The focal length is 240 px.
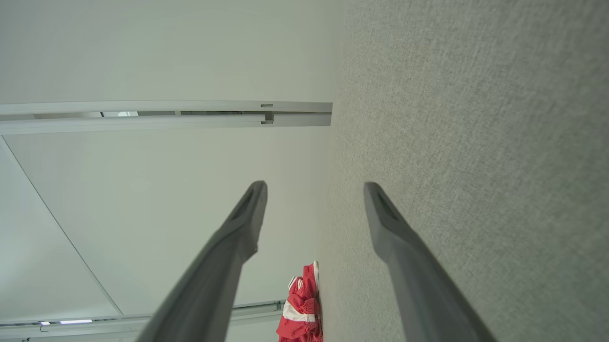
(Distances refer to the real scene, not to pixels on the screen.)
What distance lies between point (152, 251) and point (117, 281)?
10.78 inches

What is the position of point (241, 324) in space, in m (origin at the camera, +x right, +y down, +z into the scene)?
(-0.343, 0.833, 1.302)

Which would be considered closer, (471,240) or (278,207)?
(471,240)

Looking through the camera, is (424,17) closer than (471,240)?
No

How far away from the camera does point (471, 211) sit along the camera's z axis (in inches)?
5.00

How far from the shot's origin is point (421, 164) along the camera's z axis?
0.536 feet

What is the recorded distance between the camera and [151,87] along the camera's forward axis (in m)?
0.650

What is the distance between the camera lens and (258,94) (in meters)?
0.689

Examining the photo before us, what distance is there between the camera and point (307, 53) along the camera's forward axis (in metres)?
0.645

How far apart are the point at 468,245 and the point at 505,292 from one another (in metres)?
0.026

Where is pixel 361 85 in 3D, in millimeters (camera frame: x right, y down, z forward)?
(61, -92, 258)

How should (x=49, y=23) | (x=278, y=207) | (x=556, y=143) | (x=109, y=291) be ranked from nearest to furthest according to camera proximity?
(x=556, y=143), (x=49, y=23), (x=278, y=207), (x=109, y=291)

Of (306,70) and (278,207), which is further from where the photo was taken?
(278,207)

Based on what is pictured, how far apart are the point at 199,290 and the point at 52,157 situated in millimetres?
1008

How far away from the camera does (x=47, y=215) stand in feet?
2.728

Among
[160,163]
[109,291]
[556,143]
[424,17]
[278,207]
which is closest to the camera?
[556,143]

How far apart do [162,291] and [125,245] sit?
32.4cm

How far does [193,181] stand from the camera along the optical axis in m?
0.823

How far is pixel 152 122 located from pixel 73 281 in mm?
903

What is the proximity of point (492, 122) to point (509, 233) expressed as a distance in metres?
0.052

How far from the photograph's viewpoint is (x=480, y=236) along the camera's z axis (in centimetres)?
12.3

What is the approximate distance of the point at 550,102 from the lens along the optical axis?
87mm

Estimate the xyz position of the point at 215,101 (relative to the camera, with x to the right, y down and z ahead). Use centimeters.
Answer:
(-25.4, -19.8, 68.9)
